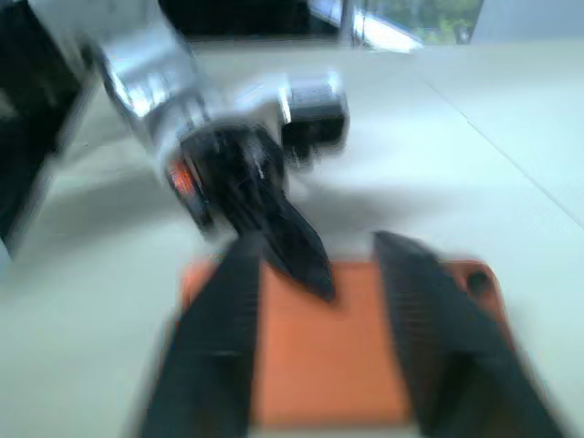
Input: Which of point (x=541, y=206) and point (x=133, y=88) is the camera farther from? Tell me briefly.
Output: Point (x=541, y=206) is deeper.
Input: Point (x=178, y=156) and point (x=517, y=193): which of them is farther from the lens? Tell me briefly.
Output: Point (x=517, y=193) is further.
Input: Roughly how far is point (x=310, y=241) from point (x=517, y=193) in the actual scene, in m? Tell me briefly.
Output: Looks like 0.220 m.
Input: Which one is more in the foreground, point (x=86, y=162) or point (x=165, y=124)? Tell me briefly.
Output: The closer one is point (x=165, y=124).
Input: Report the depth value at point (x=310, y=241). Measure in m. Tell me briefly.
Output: 0.182 m from the camera.
